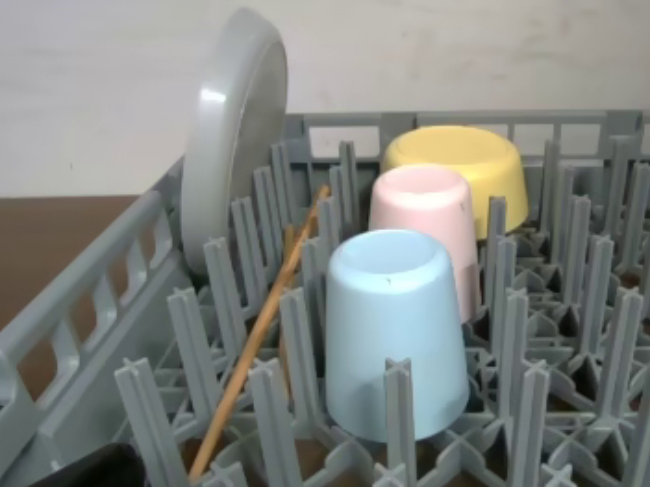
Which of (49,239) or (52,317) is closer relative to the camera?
(52,317)

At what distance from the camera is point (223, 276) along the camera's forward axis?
35.0 cm

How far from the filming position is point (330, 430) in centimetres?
31.3

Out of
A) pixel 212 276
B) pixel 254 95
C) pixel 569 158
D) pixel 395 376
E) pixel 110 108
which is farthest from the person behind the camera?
pixel 110 108

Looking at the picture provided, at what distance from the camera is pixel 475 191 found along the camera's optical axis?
0.390 meters

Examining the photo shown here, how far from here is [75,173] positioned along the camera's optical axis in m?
0.673

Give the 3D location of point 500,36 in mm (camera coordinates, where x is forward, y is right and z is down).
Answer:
(549, 165, -195)

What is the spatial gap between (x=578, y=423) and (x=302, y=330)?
150 mm

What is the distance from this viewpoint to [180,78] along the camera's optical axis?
24.03 inches

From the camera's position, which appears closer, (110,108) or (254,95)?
(254,95)

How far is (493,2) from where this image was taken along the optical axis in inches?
21.16

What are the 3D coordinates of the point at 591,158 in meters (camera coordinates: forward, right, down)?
(0.494, 0.231, -0.074)

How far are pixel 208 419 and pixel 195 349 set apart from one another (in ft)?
0.143

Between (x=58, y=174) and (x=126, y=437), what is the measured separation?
0.428 meters

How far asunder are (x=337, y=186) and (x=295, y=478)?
26.1cm

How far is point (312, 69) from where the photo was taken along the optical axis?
1.932 ft

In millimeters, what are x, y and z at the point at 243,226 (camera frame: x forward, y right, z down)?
(396, -50, -10)

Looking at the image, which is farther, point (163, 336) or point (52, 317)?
point (163, 336)

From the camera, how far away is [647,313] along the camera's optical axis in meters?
0.373

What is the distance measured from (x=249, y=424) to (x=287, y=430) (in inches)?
2.78

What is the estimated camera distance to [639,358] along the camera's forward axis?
33.4cm

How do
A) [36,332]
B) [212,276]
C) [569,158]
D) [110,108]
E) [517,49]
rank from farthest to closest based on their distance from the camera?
[110,108], [517,49], [569,158], [212,276], [36,332]

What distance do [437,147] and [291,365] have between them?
209mm
